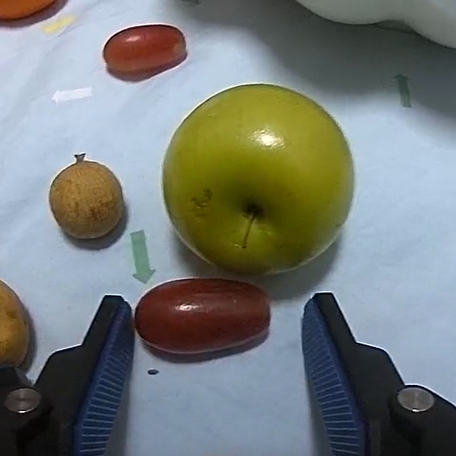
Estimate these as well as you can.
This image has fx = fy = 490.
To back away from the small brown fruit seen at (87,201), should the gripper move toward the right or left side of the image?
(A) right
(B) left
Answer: A
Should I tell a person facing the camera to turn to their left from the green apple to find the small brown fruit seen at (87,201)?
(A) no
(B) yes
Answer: A
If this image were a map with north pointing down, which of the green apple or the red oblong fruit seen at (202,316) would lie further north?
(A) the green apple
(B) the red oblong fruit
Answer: B
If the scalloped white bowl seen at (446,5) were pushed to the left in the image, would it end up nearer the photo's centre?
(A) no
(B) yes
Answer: B
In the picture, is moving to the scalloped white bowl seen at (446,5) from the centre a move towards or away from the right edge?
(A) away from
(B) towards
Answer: B
